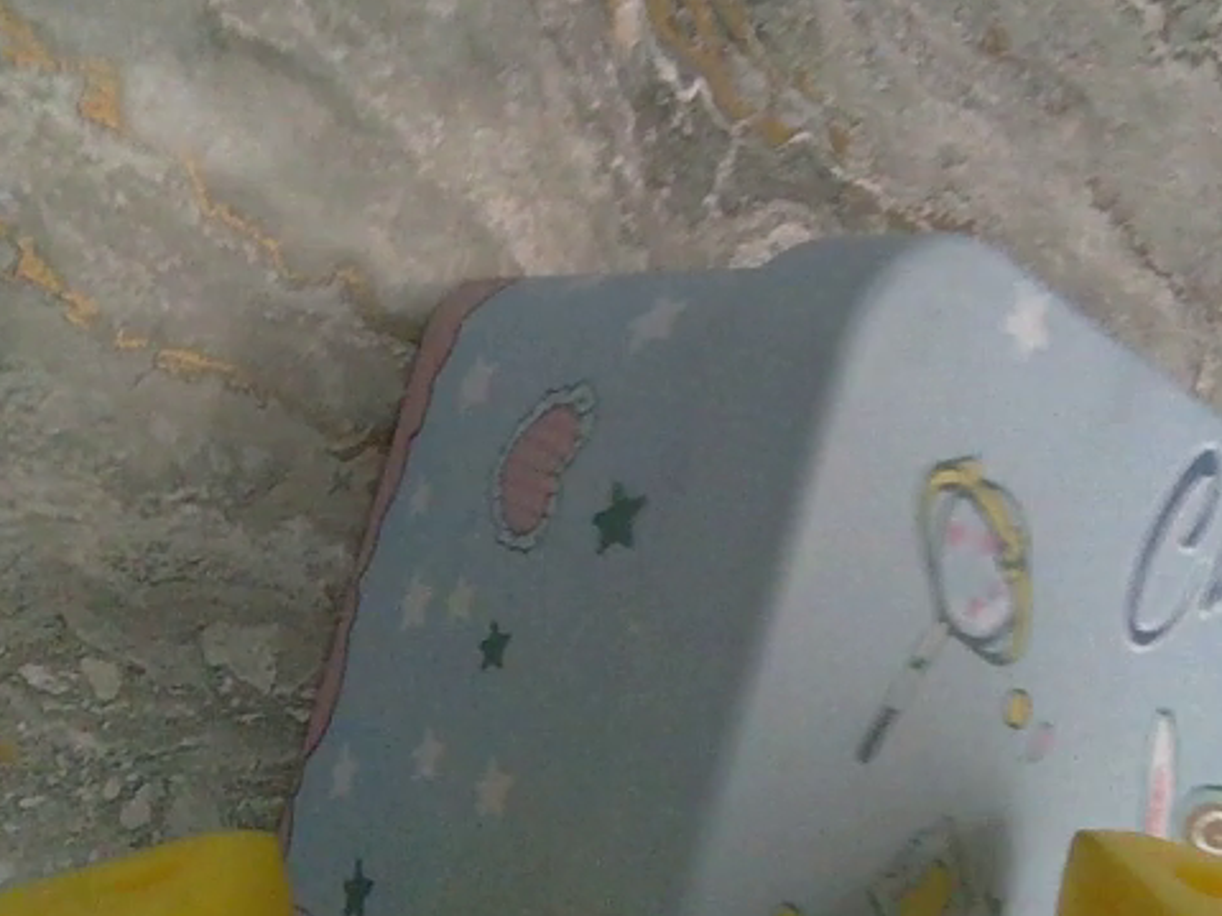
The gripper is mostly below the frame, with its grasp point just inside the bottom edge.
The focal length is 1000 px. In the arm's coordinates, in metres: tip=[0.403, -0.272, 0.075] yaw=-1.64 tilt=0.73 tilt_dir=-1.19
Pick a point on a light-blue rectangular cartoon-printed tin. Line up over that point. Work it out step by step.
Light-blue rectangular cartoon-printed tin: at (812, 585)
Going straight down, the gripper lands at: (672, 888)
Gap right in the picture ≈ 0.000 m
Gap up in the picture ≈ 0.032 m
Picture right, in the arm's axes = (cos(yaw), sin(yaw)) = (cos(-1.64), sin(-1.64)) = (-0.069, -0.998)
Picture up, in the arm's axes = (-sin(yaw), cos(yaw)) = (0.998, -0.069)
Move = gap right × picture right + gap up × picture up = 0.000 × (-0.069, -0.998) + 0.032 × (0.998, -0.069) = (0.032, -0.002) m
Target = tip + move = (0.403, -0.272) + (0.032, -0.002) = (0.435, -0.274) m
Length of the move = √(0.032² + (-0.002)²) = 0.032 m
Lined up to begin with (within 0.02 m)? 0.032 ≥ 0.02, so no
